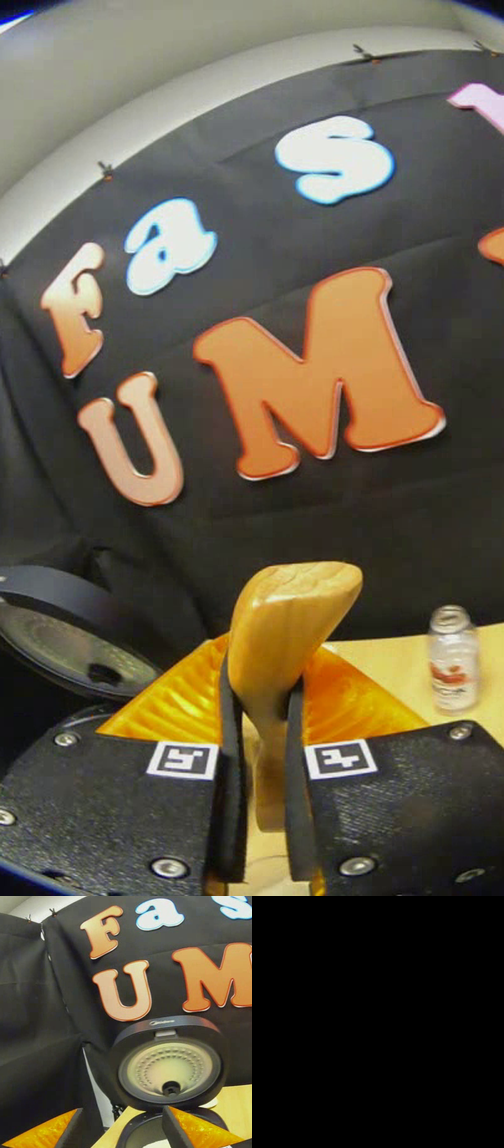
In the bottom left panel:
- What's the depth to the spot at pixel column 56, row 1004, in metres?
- Depth: 1.001 m.
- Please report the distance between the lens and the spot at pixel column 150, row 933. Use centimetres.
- About 75.6 cm.
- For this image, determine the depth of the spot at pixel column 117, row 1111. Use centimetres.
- The depth is 114.5 cm.
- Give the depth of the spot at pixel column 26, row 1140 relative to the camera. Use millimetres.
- About 74 mm.
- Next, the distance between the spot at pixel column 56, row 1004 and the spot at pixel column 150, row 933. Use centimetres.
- approx 70.0 cm
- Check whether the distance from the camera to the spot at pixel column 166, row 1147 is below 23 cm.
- No.
